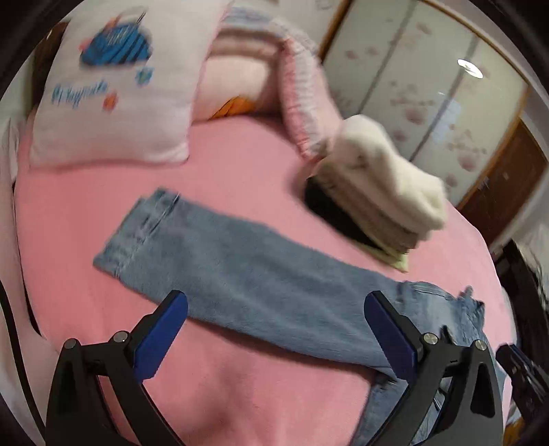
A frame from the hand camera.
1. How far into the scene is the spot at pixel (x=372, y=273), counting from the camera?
32.7cm
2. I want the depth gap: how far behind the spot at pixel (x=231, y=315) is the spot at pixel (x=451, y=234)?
48.2cm
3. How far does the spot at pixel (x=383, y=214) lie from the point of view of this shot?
35.9cm
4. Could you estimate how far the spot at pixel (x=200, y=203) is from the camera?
30.0cm
